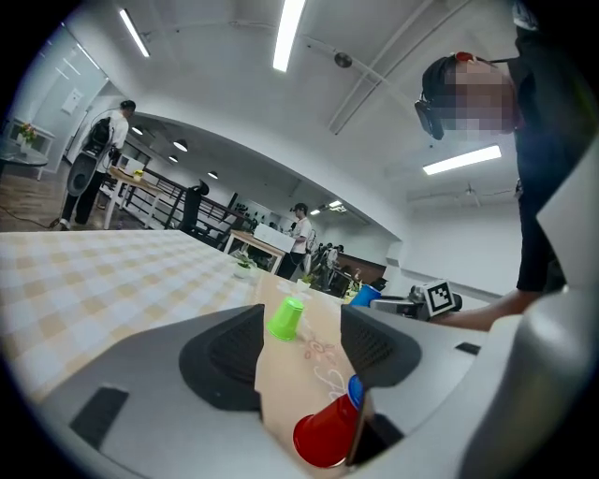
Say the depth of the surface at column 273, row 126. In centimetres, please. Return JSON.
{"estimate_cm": 233.8}
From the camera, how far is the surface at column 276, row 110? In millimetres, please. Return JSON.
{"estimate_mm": 2320}
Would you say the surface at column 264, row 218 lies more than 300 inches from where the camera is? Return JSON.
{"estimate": false}
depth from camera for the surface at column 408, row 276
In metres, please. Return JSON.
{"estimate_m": 2.791}
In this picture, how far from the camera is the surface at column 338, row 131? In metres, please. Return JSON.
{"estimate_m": 2.470}
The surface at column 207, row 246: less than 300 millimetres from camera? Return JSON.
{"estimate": false}
